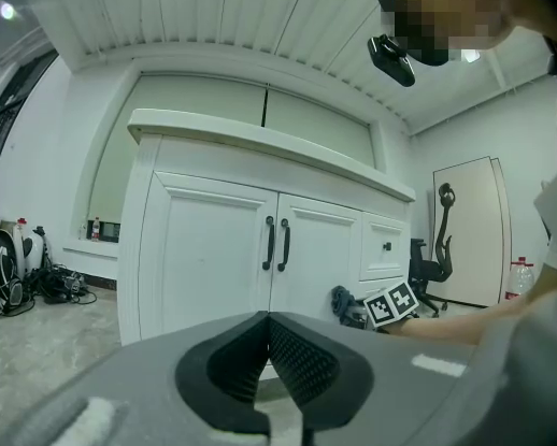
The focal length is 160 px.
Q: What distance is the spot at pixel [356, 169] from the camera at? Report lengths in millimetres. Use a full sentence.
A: In this image, the depth of the spot at pixel [356, 169] is roughly 454 mm.
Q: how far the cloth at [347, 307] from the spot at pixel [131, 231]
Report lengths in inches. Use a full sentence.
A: The spot at pixel [131, 231] lies at a distance from the cloth at [347, 307] of about 21.5 in.
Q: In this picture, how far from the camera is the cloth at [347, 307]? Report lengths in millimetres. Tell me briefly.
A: The depth of the cloth at [347, 307] is 394 mm.
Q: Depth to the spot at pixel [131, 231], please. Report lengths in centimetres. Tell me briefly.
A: The depth of the spot at pixel [131, 231] is 24.7 cm.
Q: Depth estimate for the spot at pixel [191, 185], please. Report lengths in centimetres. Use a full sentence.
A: The spot at pixel [191, 185] is at a depth of 30.7 cm.
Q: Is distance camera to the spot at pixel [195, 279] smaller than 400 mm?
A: Yes
